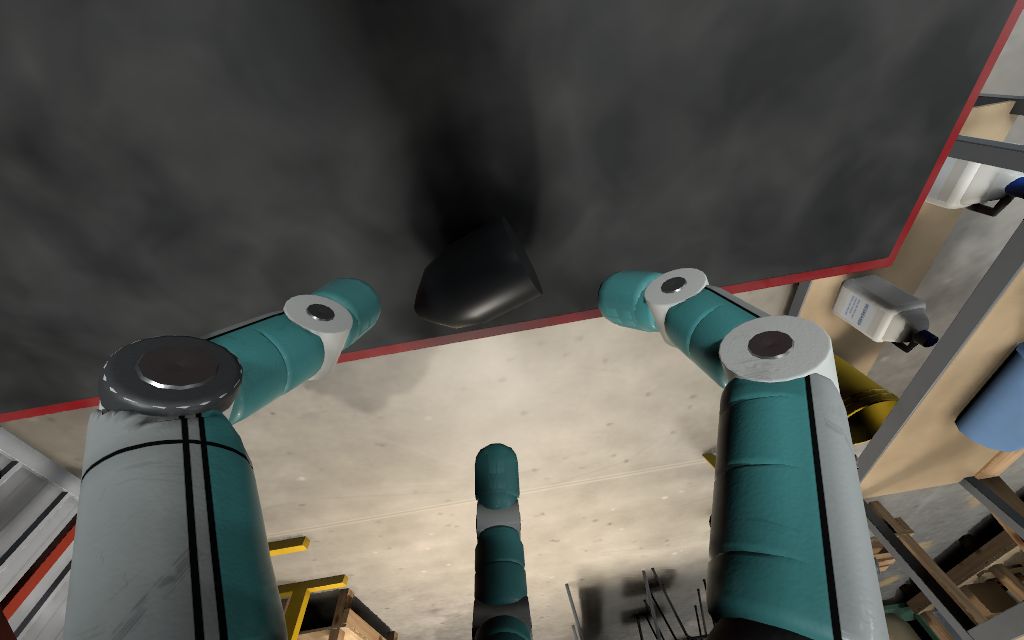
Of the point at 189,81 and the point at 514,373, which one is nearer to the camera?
the point at 189,81

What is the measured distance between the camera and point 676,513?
236.2cm

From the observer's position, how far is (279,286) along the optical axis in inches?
7.70

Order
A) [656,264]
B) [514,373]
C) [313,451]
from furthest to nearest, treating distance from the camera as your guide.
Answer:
[313,451] → [514,373] → [656,264]

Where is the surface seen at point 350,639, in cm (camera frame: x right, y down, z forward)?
(-108.3, 214.3, 248.8)

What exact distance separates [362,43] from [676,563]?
358.2 cm

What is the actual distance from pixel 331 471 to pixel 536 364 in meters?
1.140

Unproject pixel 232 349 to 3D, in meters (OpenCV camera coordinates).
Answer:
(-0.054, 0.006, 0.071)

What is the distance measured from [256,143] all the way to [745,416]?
0.197 metres

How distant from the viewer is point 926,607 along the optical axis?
3447 mm

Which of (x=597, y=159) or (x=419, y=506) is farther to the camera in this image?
(x=419, y=506)

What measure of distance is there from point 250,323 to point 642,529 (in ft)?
9.478

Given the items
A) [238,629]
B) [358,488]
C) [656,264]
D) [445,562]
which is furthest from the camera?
[445,562]

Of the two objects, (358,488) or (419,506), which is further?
(419,506)

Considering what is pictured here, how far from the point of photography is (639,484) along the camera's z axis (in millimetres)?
2114

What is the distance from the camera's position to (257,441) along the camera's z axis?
63.22 inches

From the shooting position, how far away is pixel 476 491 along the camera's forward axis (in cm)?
14.8

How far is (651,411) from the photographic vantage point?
174.5 centimetres

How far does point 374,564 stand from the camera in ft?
7.773

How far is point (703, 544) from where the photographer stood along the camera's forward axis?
2.678 meters

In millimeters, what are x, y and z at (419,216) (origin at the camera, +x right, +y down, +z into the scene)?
(-45, -51, 181)

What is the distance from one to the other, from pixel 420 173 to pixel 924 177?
0.260 m

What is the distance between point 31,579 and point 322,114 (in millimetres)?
2267
